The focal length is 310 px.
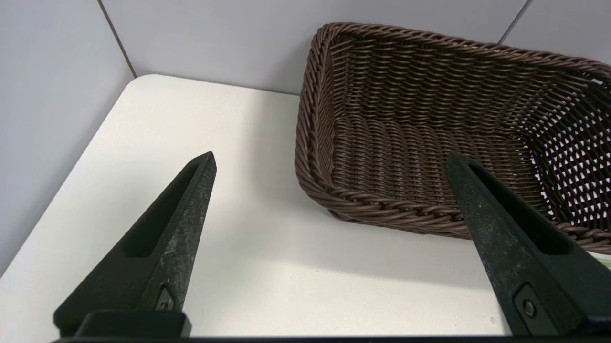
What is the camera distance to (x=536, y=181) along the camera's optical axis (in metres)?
0.33

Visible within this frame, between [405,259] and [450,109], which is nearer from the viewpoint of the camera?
[405,259]

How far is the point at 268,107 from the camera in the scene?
1.216 feet

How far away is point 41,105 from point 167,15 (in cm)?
14.6

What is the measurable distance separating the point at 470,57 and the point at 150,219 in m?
0.32

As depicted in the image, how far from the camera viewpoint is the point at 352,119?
0.35 metres

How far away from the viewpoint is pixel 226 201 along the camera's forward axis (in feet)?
0.99

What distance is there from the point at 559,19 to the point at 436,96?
0.12m

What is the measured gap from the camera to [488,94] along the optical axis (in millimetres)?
325

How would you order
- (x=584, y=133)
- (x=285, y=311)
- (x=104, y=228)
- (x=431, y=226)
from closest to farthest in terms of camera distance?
(x=431, y=226), (x=285, y=311), (x=104, y=228), (x=584, y=133)

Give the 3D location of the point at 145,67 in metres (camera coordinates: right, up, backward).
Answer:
(-0.195, 0.126, -0.380)

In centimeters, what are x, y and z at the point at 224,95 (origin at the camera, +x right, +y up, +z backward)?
(-9.5, 9.0, -37.5)

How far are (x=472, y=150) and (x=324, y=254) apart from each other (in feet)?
0.68

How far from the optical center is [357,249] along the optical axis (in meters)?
0.29

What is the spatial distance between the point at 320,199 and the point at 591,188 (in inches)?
10.61

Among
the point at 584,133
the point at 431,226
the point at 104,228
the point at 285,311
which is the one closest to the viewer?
the point at 431,226

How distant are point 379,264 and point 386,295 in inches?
1.07

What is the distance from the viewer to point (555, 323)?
0.218ft

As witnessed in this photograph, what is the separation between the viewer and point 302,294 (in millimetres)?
261

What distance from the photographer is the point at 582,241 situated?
7.89 inches

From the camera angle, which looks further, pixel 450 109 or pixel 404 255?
pixel 450 109

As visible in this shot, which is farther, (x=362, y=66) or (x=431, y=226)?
(x=362, y=66)

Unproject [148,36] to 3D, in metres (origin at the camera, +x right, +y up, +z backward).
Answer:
(-0.173, 0.149, -0.343)
